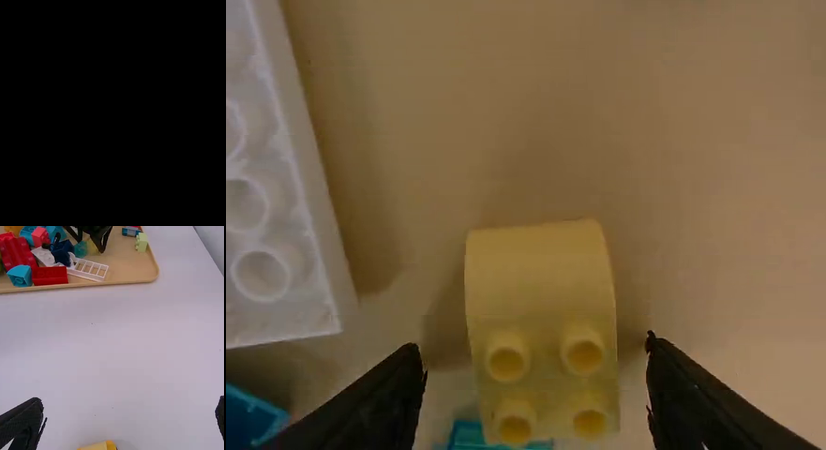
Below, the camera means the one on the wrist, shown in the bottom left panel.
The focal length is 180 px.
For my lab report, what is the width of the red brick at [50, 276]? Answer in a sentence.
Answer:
I'd say 3.5 cm.
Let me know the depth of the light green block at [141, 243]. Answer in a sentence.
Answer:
The light green block at [141, 243] sits about 43.4 cm away.
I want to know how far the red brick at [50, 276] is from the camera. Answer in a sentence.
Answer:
The depth is 34.9 cm.
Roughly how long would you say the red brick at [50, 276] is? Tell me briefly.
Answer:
close to 6.4 cm
